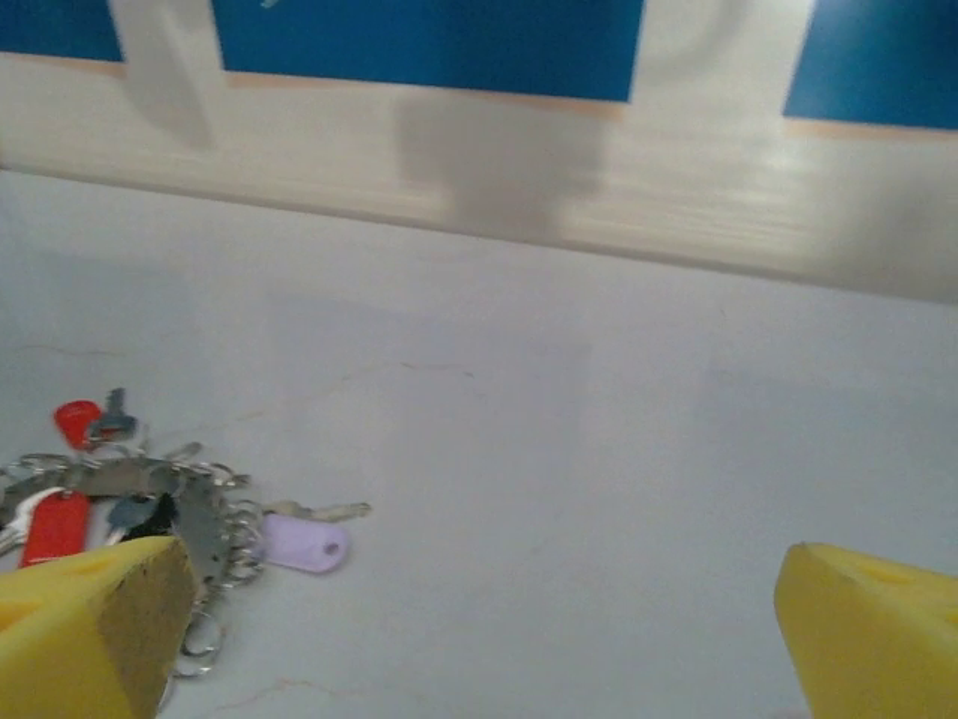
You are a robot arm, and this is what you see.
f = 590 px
Imagine a barrier running down the right edge of the frame. Which would be nearer to it sideways, the red key near (71, 418) or the purple tag near (304, 545)? Answer: The purple tag
Suppose the red key near (71, 418) gets packed so it sits right over the purple tag near (304, 545). In the photo, does the red key near (71, 418) move right or left? Answer: Right
